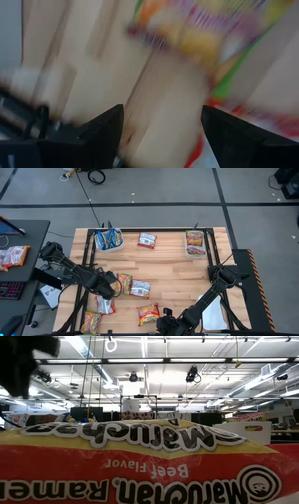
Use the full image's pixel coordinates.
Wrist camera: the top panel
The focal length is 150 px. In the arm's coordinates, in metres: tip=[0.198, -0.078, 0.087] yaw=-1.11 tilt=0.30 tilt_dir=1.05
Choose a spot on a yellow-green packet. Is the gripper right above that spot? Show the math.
Yellow-green packet: pixel (205, 32)
Where the gripper would land: (170, 92)
Error right in the image ≈ 0.042 m
Error up in the image ≈ 0.075 m
Image right, in the arm's axes = (cos(yaw), sin(yaw)) = (cos(-1.11), sin(-1.11)) = (0.445, -0.896)
Image up, in the arm's axes = (-sin(yaw), cos(yaw)) = (0.896, 0.445)
Move = error right × image right + error up × image up = 0.042 × (0.445, -0.896) + 0.075 × (0.896, 0.445) = (0.086, -0.004) m
Goal = tip + move = (0.198, -0.078) + (0.086, -0.004) = (0.284, -0.082) m
Length of the move = √(0.086² + (-0.004)²) = 0.086 m
Lined up (within 0.02 m)? 0.086 ≥ 0.02, so no
